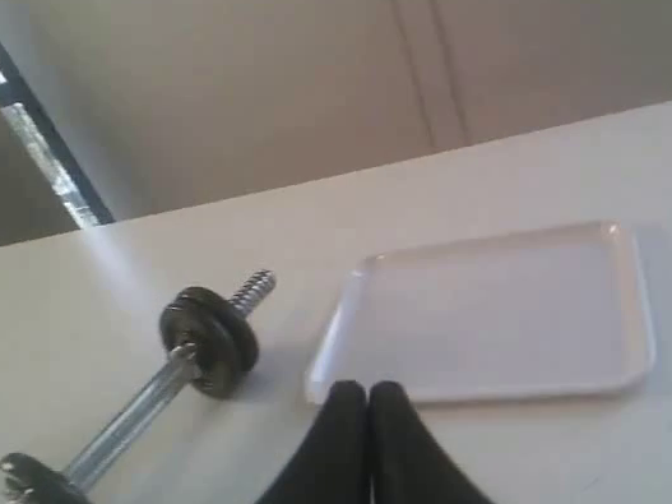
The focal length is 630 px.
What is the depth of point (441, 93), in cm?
113.4
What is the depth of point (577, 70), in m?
1.00
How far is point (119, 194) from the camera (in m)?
1.55
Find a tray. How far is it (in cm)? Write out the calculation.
Location: (495, 322)
Endpoints: (323, 335), (648, 302)
Size in pixels = √((648 - 323)² + (335 - 302)²) = 327 px
Actual size ≈ 26.3 cm
Distance = focal length × actual size / size in pixels = 630 × 26.3 / 327 = 50.7 cm
